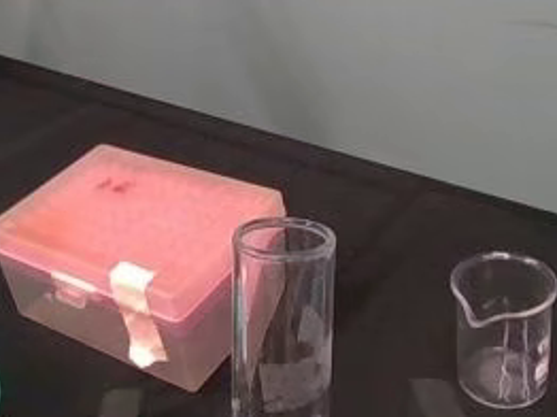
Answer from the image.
[request] Estimate how far from the lens the point at x=551, y=341 is. I need it in millimeters. Roughly is fine. Reply in plain English.
[reply] 370 mm from the camera.
[request] Estimate how far from the lens the point at x=179, y=75 is. I need it in millimeters. Roughly is fine. Reply in plain English.
[reply] 1016 mm from the camera.
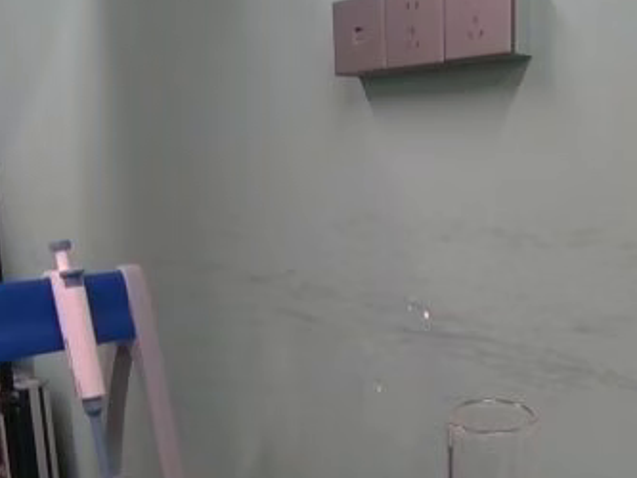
[request] Estimate how far from the lens the point at x=368, y=195 is. I need it in millimeters. Roughly is fine. Reply in plain English.
[reply] 976 mm from the camera.
[request] Estimate how far from the lens the point at x=8, y=115 is. I need it in millimeters. Roughly is fine. Reply in plain English.
[reply] 1828 mm from the camera.
